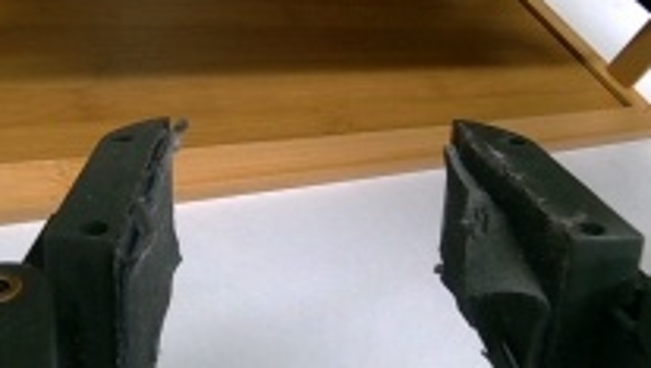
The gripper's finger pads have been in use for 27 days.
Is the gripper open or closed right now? It's open.
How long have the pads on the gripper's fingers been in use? They have been in use for 27 days.
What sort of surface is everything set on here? It looks like a plain white surface.
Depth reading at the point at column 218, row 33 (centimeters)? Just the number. 33.8
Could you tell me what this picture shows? Two dark gripper fingers with worn, peeling pads reach toward a flat, empty wooden piece with a raised rim, which rests on a white surface.
